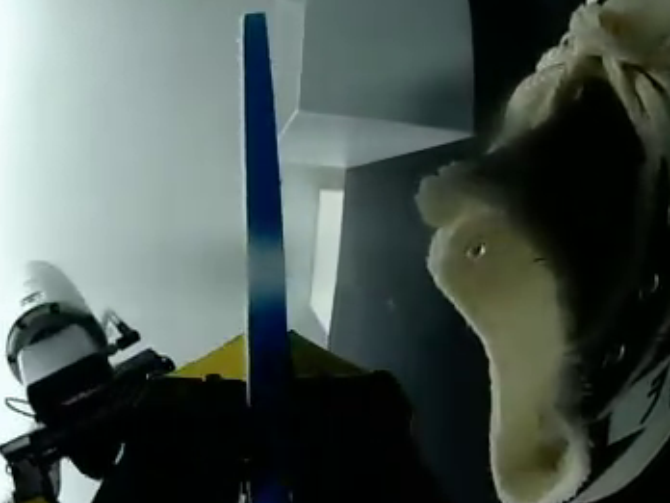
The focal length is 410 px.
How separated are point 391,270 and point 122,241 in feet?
4.40

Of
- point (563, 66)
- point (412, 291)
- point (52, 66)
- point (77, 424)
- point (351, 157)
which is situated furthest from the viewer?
point (52, 66)

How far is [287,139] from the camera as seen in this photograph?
38.0 centimetres

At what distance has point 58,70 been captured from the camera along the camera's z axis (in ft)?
4.09

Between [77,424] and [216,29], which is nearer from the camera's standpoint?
[77,424]

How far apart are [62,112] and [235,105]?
0.73 meters

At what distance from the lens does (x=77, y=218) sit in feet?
4.56

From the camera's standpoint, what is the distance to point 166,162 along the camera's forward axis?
1.44m

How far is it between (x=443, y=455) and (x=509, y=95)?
0.921ft

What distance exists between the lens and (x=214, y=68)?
4.600ft

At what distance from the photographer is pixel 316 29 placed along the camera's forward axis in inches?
9.90

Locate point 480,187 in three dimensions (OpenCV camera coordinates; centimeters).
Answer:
(3.1, -1.2, 8.1)

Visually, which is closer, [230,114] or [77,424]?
[77,424]

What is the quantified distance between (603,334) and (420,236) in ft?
1.02

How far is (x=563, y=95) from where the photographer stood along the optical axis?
9.6 centimetres

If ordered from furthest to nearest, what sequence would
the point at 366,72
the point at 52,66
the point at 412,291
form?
the point at 52,66 → the point at 412,291 → the point at 366,72

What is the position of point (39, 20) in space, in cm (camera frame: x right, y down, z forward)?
(-123.3, -95.3, 117.1)

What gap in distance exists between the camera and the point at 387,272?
1.537 ft

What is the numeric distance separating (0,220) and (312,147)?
1641 millimetres

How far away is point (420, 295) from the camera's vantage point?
38.1 cm

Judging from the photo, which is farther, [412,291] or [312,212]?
[312,212]

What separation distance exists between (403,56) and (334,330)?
506 millimetres

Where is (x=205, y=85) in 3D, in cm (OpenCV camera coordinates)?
(-49.1, -63.2, 140.9)
